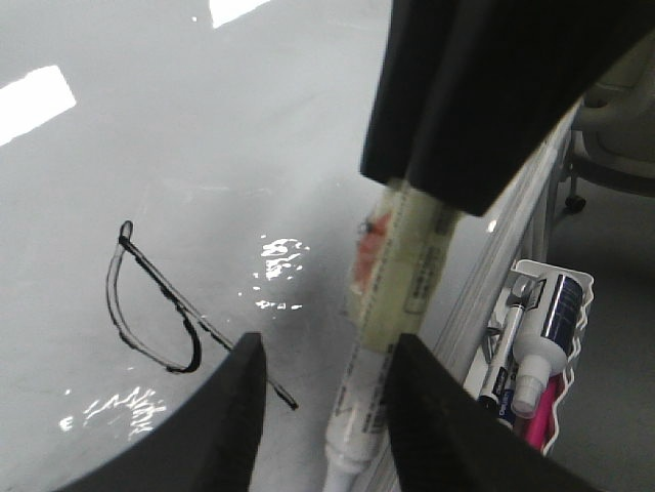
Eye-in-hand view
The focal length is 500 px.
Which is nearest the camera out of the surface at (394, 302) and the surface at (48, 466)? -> the surface at (394, 302)
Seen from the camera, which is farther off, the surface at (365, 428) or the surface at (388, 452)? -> the surface at (388, 452)
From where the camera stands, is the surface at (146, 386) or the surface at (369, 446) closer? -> the surface at (369, 446)
